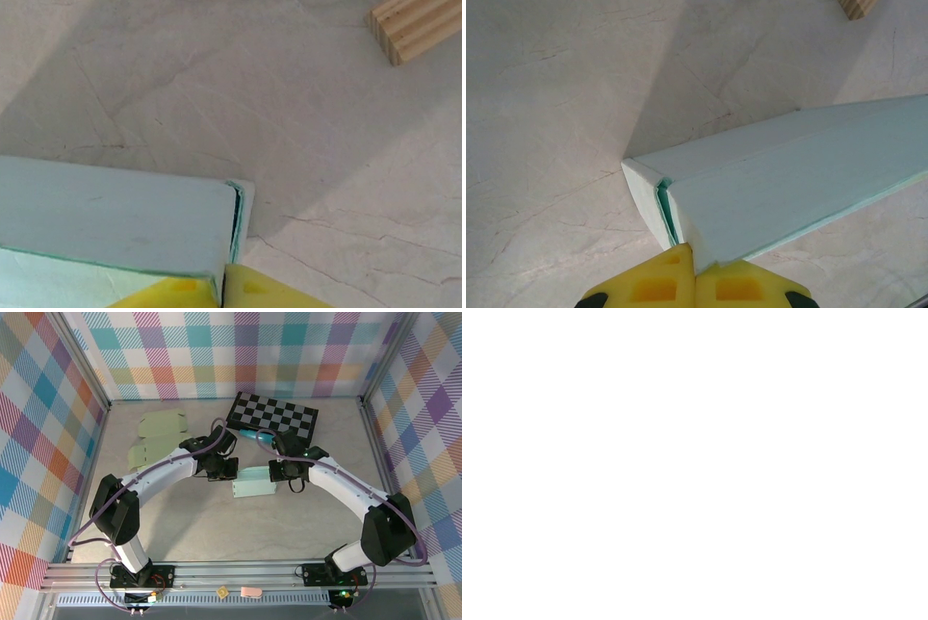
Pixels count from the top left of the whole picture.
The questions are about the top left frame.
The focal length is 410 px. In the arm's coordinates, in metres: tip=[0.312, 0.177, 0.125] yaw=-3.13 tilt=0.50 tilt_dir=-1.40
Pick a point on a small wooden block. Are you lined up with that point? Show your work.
Small wooden block: pixel (444, 0)
Spot straight below the gripper: (238, 213)
Error right in the image ≈ 0.095 m
Error up in the image ≈ 0.097 m
Image right, in the arm's axes = (cos(yaw), sin(yaw)) = (cos(-3.13), sin(-3.13)) = (-1.000, -0.012)
Image up, in the arm's axes = (-sin(yaw), cos(yaw)) = (0.012, -1.000)
Move = error right × image right + error up × image up = 0.095 × (-1.000, -0.012) + 0.097 × (0.012, -1.000) = (-0.094, -0.098) m
New position = tip + move = (0.312, 0.177) + (-0.094, -0.098) = (0.218, 0.079) m
Distance to move = √((-0.094)² + (-0.098)²) = 0.136 m
Lined up (within 0.02 m)? 0.136 ≥ 0.02, so no
